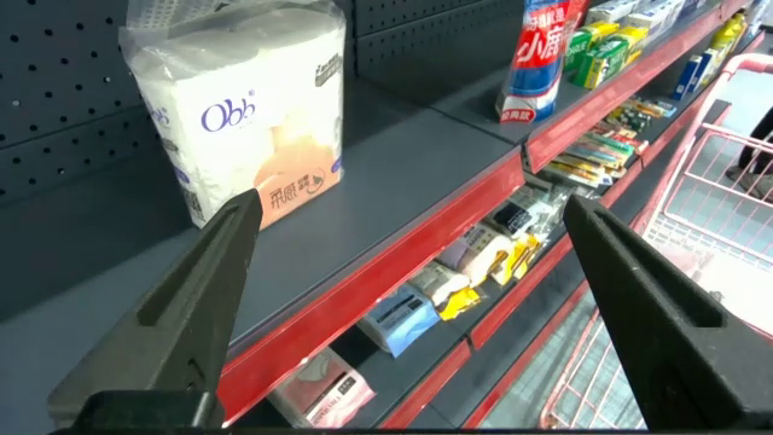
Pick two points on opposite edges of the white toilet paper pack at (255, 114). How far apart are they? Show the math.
Actual size ≈ 15.1 cm
Endpoints: (160, 135), (340, 96)
Size in pixels = √((340 - 160)² + (135 - 96)²) = 184 px
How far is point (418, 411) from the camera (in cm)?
70.9
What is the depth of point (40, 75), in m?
0.393
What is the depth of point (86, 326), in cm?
31.6
